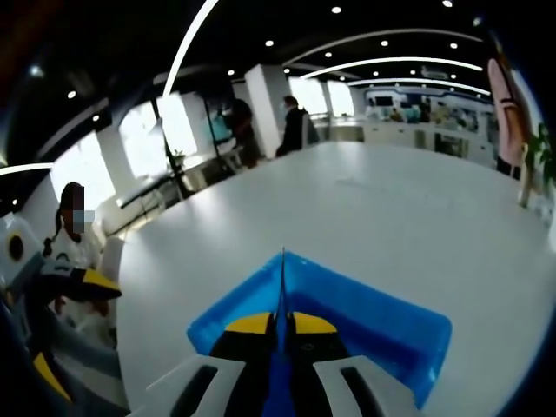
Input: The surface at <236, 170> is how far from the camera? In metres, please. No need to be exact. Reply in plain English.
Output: Looking through the camera, the surface at <236, 170> is about 2.2 metres away.
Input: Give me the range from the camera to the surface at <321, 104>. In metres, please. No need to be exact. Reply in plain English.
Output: From the lens, the surface at <321, 104> is about 4.2 metres away.
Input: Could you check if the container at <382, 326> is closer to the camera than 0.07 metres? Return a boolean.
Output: false
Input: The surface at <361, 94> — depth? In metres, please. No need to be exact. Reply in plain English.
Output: The distance between the lens and the surface at <361, 94> is 4.3 metres.
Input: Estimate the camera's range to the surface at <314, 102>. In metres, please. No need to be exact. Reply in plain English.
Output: The camera is separated from the surface at <314, 102> by 4.1 metres.
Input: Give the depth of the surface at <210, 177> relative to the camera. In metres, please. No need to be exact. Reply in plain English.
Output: From where the picture was taken, the surface at <210, 177> is about 2.4 metres away.
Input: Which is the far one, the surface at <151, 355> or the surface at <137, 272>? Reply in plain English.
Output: Of the pair the surface at <151, 355> and the surface at <137, 272>, the one farther out is the surface at <137, 272>.
